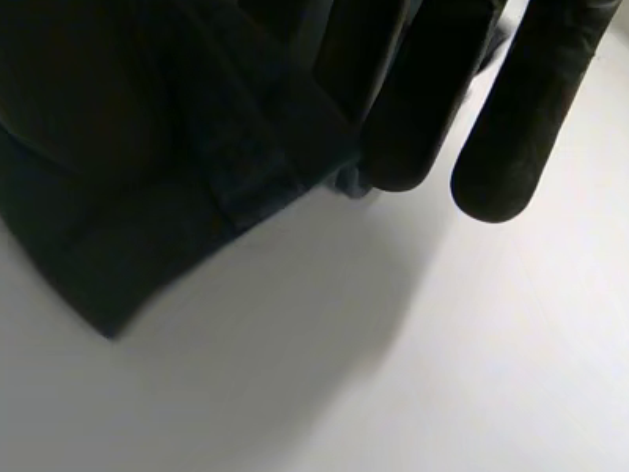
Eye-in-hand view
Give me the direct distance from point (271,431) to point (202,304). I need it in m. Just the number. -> 0.032
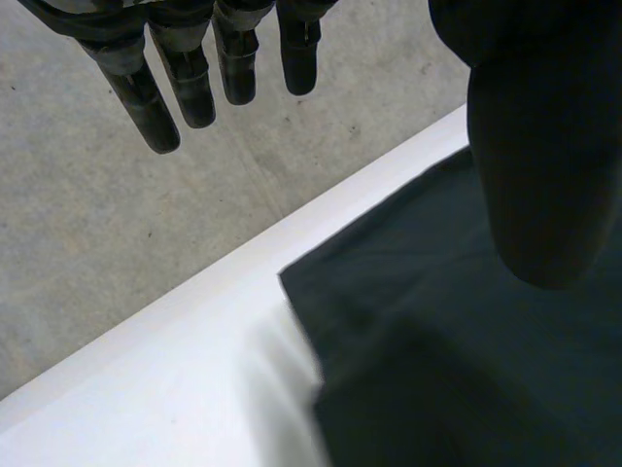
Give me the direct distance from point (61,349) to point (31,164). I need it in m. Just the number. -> 0.292
